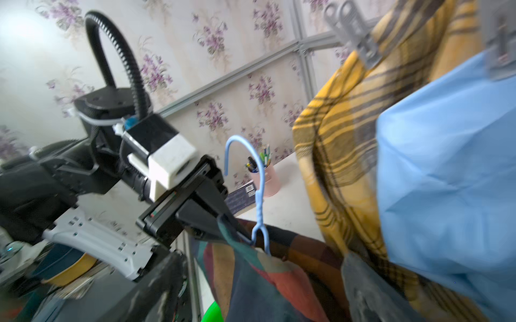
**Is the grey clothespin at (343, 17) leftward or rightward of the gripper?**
right

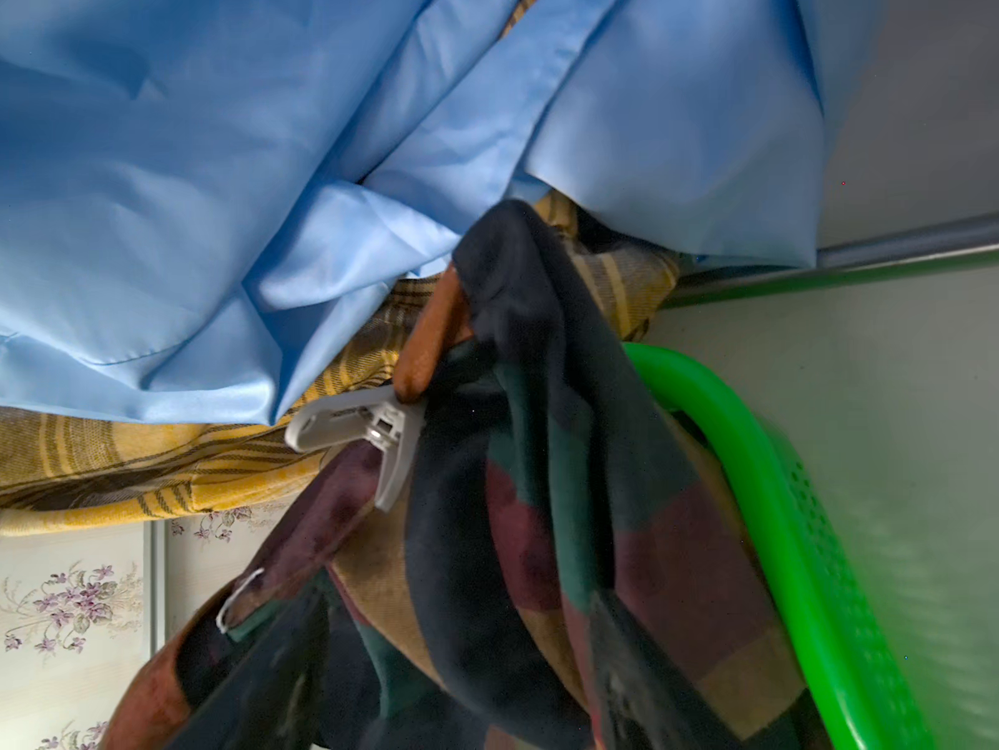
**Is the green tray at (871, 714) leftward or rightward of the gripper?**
right

